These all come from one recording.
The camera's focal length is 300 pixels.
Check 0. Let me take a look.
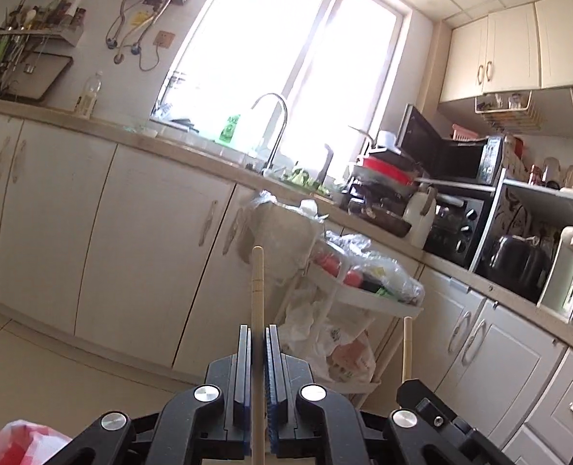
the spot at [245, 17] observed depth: 1.30 meters
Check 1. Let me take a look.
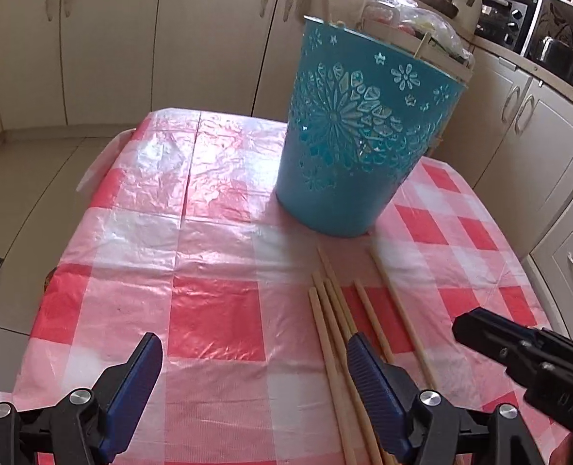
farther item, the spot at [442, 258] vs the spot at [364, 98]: The spot at [442, 258]
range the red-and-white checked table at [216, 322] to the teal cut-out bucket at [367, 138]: 0.15 meters
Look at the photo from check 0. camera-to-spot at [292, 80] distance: 1.43 meters
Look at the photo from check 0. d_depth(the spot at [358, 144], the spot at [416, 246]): 0.48 meters
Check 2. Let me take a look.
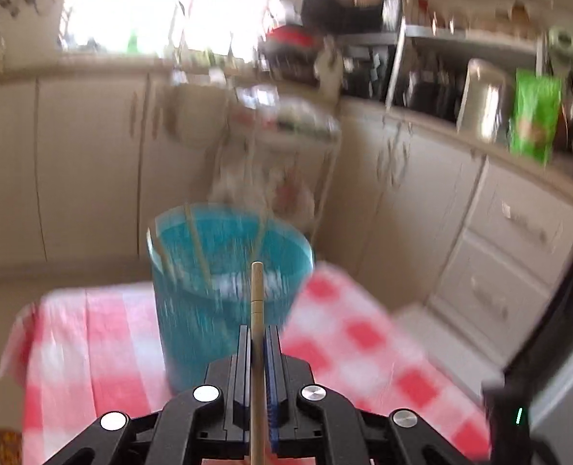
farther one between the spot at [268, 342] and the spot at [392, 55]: The spot at [392, 55]
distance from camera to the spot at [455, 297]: 0.77 meters
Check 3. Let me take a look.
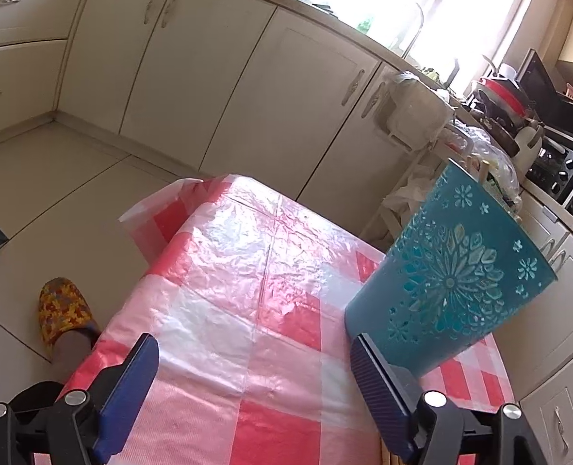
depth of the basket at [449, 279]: 0.17 meters
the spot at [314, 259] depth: 0.30 meters
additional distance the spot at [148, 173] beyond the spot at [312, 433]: 0.87 meters
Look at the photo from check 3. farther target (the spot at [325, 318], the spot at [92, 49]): The spot at [92, 49]
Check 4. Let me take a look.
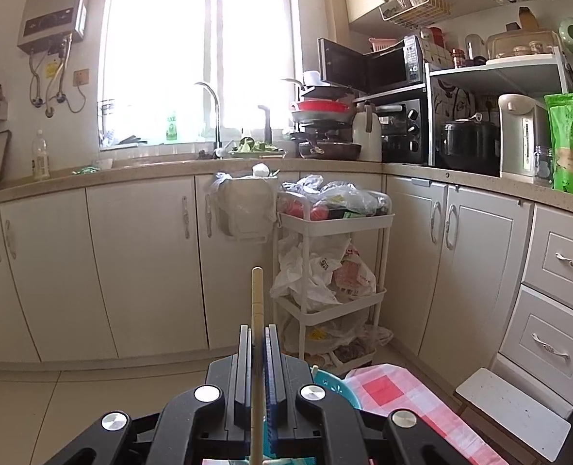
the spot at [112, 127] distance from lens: 1.27 meters
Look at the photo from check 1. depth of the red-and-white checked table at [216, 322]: 0.17 meters
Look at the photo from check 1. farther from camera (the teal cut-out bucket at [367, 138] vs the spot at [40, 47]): The spot at [40, 47]
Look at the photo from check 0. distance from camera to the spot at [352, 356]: 0.88 meters
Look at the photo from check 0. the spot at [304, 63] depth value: 1.43 meters
